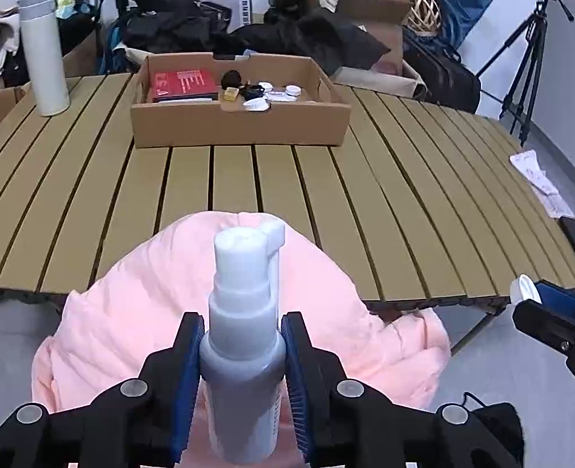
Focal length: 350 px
<question>So how far away from us is the spot at 323,67 in this picture?</question>
<answer>The camera is 0.688m from the spot at 323,67.</answer>
<question>Please give distance of the spot at 90,311 from the spot at 48,119.</question>
<answer>About 0.424m.</answer>
<question>For this image, is the camera closer to the spot at 240,291 or not, when compared with the spot at 259,126?</question>
<answer>Yes.</answer>
<question>What's the camera-distance offset of the spot at 48,119 beyond the spot at 27,183?</question>
<answer>It's 0.105m deeper.</answer>
<question>Judging from the image, how far is the spot at 323,67 from the spot at 365,4?</question>
<answer>About 0.248m, straight-line.</answer>
<question>Out of the spot at 365,4 and the spot at 90,311, which one is the farther away?</question>
<answer>That would be the spot at 365,4.</answer>
<question>I want to know how far the spot at 240,291 is from the spot at 259,126.</question>
<answer>I get 0.413m.</answer>
